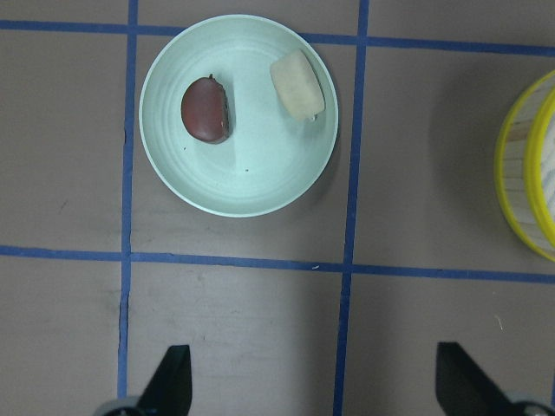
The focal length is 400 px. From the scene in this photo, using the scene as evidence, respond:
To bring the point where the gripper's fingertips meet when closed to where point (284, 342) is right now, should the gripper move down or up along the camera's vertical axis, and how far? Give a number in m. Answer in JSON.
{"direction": "down", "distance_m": 0.092}

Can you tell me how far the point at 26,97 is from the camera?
42.9 centimetres

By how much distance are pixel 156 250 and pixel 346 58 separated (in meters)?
0.29

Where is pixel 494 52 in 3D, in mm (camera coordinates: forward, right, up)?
(419, 224, 162)

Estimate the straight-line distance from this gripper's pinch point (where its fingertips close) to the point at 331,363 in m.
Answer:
0.31

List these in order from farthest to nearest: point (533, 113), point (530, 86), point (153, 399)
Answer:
1. point (530, 86)
2. point (533, 113)
3. point (153, 399)

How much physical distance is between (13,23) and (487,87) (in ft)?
1.66

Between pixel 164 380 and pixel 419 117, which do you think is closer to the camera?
pixel 164 380

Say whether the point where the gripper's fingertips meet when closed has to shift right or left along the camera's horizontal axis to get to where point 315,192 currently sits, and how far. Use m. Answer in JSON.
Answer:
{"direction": "right", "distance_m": 0.025}

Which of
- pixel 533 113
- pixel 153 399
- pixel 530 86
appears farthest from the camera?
pixel 530 86

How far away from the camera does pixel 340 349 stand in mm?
444

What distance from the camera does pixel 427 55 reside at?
1.379 ft

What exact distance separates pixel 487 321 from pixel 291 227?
23.9 cm

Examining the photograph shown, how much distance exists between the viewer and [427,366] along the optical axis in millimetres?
444

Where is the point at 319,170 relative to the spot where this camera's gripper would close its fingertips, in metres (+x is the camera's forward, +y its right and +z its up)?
(0.246, 0.027, 0.096)

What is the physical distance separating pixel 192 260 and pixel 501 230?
33.6 centimetres

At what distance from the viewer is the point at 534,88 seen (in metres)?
0.41

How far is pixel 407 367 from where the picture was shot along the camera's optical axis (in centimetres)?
44.4

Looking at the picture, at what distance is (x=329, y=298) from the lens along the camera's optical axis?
440 millimetres

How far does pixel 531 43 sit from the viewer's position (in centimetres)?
41.8

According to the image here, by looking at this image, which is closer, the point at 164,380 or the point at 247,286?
the point at 164,380

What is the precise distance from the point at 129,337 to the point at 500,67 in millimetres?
496

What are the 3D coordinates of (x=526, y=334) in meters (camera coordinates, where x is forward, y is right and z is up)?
(0.439, 0.270, -0.140)

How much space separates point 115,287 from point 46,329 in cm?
9.3

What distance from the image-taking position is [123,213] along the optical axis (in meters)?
0.44

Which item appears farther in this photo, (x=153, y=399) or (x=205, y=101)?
(x=205, y=101)

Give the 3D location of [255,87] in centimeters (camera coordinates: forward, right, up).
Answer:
(42.2, -2.7, 12.7)
